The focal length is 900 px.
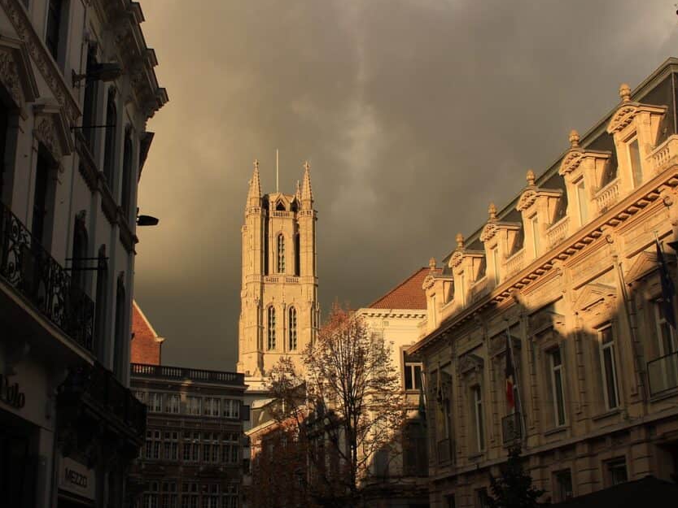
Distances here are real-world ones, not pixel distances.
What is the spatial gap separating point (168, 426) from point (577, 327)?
48.8 metres

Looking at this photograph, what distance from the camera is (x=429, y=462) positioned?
4113 cm

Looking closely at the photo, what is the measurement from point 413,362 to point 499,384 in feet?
59.4

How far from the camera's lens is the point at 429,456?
41225 millimetres

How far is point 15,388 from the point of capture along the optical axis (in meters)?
12.0

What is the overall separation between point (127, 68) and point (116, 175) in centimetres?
285

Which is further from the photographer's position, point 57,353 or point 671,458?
point 671,458

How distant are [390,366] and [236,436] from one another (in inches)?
1187

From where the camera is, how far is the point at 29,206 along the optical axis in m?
13.1

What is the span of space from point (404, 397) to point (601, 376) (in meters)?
18.4

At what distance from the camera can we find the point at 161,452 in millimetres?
69962

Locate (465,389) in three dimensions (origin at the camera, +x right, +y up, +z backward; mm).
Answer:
(5204, -5570, -37077)

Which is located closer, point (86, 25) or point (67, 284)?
point (67, 284)

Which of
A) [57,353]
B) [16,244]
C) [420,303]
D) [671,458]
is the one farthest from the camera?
[420,303]

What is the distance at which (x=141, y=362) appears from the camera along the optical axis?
7823 centimetres

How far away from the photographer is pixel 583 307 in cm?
2763

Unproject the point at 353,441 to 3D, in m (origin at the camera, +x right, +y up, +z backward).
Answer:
(0.62, -8.00, -38.49)

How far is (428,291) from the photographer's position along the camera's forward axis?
4249cm

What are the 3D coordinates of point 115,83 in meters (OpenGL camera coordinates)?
(-5.16, 3.96, -20.89)

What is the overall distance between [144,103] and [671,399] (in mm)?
15709

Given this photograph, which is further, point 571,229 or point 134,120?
point 571,229

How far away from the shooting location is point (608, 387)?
2646cm

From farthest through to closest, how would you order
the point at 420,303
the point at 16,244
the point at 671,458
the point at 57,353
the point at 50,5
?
the point at 420,303
the point at 671,458
the point at 50,5
the point at 57,353
the point at 16,244
